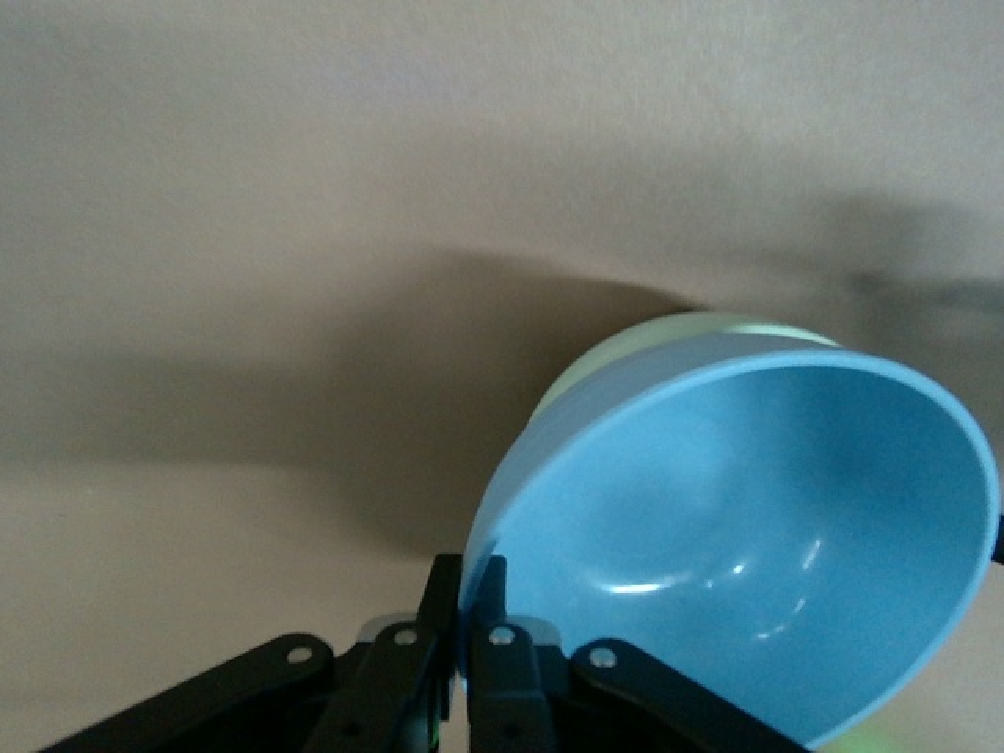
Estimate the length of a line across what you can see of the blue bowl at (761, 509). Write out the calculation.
Real size ≈ 12.2 cm
Edges: (525, 428), (970, 600)
Size in the image = √((970 - 525)² + (600 - 428)²) = 477 px
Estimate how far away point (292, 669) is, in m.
0.106
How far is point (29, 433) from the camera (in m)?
0.205
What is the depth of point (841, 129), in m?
0.206
